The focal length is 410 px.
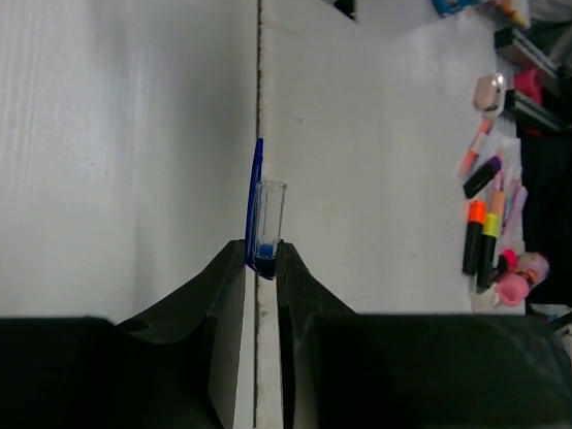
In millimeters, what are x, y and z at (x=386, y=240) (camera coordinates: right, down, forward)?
(109, 28, 441)

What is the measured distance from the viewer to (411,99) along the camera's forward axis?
49.1 centimetres

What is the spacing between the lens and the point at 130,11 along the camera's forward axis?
255mm

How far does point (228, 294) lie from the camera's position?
10.1 centimetres

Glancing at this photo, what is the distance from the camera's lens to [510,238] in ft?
2.203

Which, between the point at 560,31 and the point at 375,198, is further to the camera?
the point at 560,31

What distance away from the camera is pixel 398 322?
3.4 centimetres

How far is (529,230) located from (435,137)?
44.2 cm

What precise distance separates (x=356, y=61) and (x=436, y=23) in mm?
212

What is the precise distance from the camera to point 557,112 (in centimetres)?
89.5

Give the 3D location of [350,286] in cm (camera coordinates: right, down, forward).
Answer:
(6.2, 6.9, 39.4)

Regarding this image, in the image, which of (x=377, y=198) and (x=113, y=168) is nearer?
(x=113, y=168)

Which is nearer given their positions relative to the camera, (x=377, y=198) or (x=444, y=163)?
(x=377, y=198)

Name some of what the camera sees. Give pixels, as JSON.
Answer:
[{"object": "clear pen cap", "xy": [269, 218]}]

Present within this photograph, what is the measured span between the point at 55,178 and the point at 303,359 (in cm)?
22.6

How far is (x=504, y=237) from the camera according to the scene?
0.652 m

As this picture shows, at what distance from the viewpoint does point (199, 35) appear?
11.43 inches

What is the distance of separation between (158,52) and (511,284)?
0.585 metres
